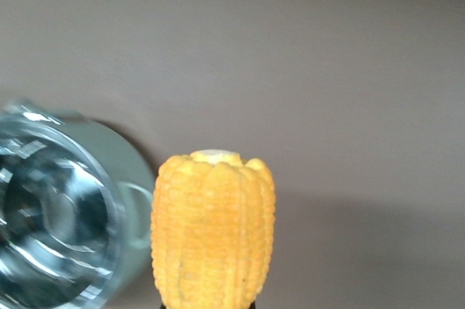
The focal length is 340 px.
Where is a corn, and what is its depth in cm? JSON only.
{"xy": [212, 217], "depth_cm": 11.8}
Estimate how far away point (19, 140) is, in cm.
38.9
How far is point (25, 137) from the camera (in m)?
0.383
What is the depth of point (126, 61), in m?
0.457
